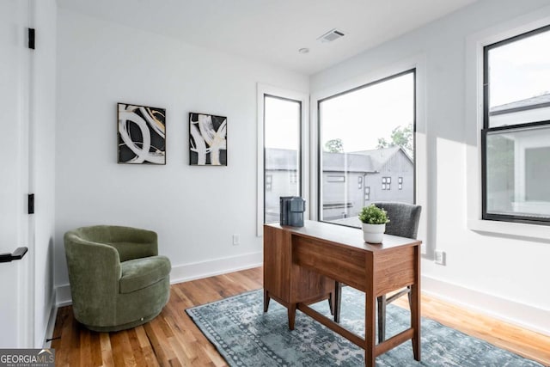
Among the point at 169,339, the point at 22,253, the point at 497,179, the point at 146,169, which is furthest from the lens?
the point at 146,169

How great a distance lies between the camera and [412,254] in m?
1.88

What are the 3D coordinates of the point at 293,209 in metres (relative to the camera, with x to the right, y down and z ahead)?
(0.16, 0.22, 2.44)

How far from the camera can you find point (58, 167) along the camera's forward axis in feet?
9.04

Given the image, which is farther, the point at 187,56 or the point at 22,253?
the point at 187,56

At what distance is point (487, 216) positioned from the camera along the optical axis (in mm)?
2641

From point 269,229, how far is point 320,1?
216 cm

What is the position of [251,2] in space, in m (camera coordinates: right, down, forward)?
(-0.22, -1.69, 2.68)

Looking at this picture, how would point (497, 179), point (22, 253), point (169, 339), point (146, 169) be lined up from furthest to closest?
point (146, 169), point (497, 179), point (169, 339), point (22, 253)

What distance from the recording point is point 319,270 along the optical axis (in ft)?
6.73

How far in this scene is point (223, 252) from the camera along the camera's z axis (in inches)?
149

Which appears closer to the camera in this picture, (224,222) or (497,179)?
(497,179)

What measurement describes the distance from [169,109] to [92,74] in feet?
2.63

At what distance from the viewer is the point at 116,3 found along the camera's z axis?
2.69m

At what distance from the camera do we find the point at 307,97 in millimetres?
4609

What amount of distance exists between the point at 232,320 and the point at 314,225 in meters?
1.07

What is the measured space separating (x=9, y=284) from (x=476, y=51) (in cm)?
374

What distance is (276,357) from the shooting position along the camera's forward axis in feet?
6.34

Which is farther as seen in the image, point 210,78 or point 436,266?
point 210,78

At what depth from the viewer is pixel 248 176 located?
4.00m

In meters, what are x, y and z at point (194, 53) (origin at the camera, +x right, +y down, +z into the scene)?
(-0.99, -1.60, 3.54)

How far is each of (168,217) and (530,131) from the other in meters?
3.62

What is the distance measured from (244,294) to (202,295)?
17.6 inches
